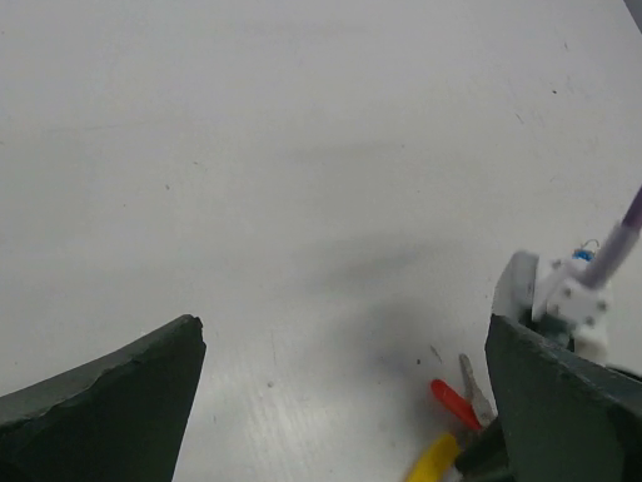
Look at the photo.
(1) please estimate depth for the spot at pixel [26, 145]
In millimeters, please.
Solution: 308 millimeters
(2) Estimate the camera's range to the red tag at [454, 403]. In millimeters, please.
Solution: 336 millimeters
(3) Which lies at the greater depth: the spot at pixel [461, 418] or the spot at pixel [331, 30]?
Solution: the spot at pixel [331, 30]
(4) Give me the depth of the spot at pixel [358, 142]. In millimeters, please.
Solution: 399 millimeters
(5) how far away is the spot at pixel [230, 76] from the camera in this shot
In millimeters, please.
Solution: 378 millimeters
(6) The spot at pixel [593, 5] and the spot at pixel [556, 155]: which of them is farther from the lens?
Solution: the spot at pixel [593, 5]
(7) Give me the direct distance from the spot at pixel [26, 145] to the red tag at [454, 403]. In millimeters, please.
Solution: 324 millimeters
